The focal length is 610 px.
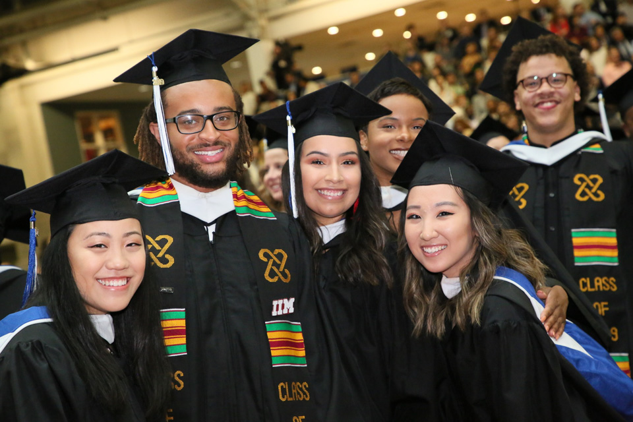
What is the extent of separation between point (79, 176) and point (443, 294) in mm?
1725

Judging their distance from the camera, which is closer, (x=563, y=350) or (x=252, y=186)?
(x=563, y=350)

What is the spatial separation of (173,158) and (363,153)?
987 millimetres

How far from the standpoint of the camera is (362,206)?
3.20 metres

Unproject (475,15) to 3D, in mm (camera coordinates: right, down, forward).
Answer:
(4213, -5193, 16109)

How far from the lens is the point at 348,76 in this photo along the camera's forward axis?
15.9m

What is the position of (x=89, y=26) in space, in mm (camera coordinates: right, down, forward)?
(-6104, -4970, 16297)

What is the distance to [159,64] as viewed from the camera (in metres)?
2.97

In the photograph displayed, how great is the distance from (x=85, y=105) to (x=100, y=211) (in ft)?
60.1

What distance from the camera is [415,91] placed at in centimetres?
385

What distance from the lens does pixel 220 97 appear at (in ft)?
9.64

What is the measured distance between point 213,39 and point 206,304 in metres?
1.32

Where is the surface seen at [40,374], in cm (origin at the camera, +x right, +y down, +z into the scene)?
(-91, 54, 200)

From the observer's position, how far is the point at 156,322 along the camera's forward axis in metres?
2.49

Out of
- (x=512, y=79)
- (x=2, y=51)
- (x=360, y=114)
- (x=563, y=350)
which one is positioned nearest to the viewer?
(x=563, y=350)

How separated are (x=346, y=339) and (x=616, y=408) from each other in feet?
3.93

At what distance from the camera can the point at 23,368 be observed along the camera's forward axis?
200cm

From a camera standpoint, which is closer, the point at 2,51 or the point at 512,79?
the point at 512,79

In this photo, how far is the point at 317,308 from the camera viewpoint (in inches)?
115

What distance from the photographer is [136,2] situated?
50.8ft

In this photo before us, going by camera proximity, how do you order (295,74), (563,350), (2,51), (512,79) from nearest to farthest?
(563,350), (512,79), (295,74), (2,51)

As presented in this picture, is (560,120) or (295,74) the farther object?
(295,74)

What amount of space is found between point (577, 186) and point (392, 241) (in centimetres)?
130
